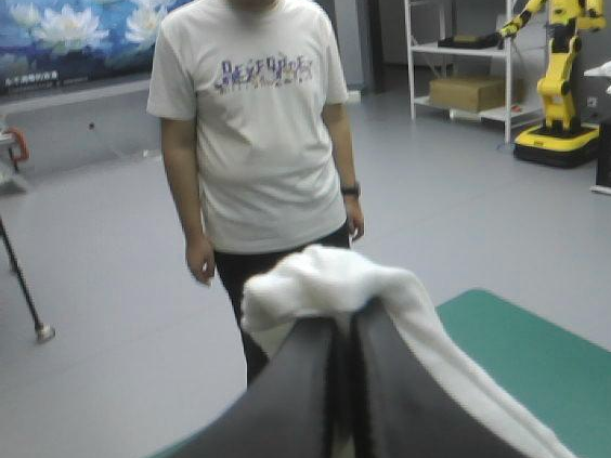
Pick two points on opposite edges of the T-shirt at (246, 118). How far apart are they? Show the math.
True size ≈ 55.1 cm
Edge pixels: (244, 253), (249, 12)
Size in pixels = √((249 - 244)² + (253 - 12)²) = 241 px
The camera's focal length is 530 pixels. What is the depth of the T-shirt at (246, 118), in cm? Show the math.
Depth = focal length · true size / size in pixels = 530 · 55.1 / 241 = 121.2 cm
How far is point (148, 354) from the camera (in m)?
2.387
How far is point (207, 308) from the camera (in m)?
2.695
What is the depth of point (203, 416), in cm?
199.7
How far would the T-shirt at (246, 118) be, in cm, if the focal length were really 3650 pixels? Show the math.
Depth = focal length · true size / size in pixels = 3650 · 55.1 / 241 = 834.5 cm
